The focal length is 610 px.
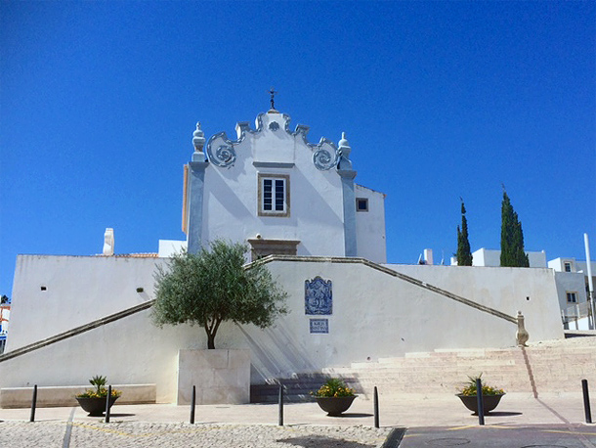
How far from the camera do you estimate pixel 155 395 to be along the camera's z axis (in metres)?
18.4

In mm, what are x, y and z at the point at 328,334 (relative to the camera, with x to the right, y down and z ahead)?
(1027, 3669, 20484)

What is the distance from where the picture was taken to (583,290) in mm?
45125

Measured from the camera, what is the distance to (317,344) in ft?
66.6

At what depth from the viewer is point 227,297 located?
703 inches

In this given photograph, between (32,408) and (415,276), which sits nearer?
(32,408)

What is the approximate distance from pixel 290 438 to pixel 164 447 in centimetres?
213

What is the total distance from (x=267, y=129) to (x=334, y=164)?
3420 mm

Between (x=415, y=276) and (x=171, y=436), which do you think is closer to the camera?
(x=171, y=436)

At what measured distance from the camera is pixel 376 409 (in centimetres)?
1138

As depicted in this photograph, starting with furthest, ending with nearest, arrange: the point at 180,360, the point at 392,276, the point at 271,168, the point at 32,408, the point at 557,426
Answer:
the point at 271,168, the point at 392,276, the point at 180,360, the point at 32,408, the point at 557,426

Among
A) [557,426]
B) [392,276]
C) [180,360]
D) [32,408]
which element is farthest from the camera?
[392,276]

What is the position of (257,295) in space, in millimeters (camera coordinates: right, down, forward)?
(-1205, 2134, 18234)

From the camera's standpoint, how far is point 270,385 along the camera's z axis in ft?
61.0

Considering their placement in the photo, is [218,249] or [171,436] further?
[218,249]

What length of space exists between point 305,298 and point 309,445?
10.8 m

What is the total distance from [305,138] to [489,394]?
17347 mm

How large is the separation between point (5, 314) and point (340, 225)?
112 ft

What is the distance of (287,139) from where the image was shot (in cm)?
2767

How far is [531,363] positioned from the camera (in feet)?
58.5

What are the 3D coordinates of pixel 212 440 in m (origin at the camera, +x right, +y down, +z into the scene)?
(-1.48, 3.76, 10.66)

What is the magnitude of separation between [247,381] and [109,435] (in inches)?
253

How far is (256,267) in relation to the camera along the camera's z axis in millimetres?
19344
